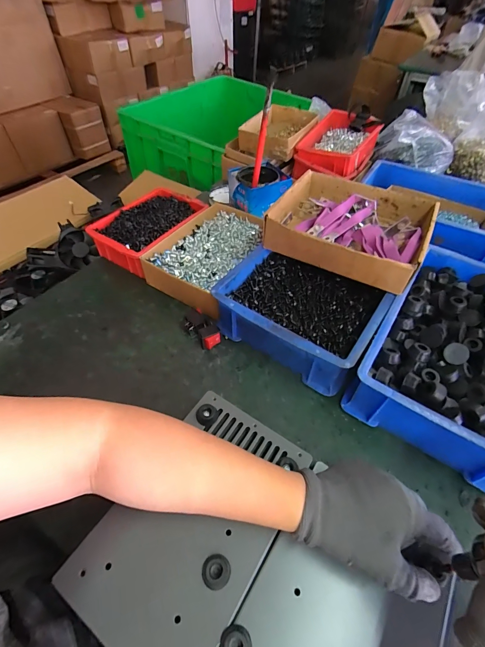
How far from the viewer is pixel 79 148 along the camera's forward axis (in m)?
2.139

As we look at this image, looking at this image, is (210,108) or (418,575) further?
(210,108)

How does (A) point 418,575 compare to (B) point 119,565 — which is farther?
(B) point 119,565

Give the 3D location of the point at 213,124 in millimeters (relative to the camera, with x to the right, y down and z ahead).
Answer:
(-128, -872, 1375)

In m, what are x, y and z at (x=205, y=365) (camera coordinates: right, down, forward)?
(-0.052, 0.060, 0.443)

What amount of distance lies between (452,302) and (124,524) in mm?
468

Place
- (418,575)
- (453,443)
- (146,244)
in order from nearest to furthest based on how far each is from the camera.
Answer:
(418,575)
(453,443)
(146,244)

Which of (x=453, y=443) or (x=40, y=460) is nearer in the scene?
(x=40, y=460)

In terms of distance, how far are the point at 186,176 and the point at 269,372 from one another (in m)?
0.808

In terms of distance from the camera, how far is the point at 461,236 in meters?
0.554

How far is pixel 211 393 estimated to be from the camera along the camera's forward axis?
0.399 m

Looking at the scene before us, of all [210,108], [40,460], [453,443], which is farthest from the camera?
[210,108]

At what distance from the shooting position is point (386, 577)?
9.94 inches

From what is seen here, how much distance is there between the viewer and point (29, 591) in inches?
12.90

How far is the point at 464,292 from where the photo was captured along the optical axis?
0.424 m

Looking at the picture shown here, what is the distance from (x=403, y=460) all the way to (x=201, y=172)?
917 mm

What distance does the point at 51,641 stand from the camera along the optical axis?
12.02 inches

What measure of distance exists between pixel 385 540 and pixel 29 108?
9.018 ft

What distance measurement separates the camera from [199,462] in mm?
266

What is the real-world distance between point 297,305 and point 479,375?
0.234 meters

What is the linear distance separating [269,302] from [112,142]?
99.32 inches

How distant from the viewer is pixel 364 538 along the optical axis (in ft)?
0.828

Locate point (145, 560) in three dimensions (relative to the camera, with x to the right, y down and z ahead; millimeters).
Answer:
(-90, 219, 291)
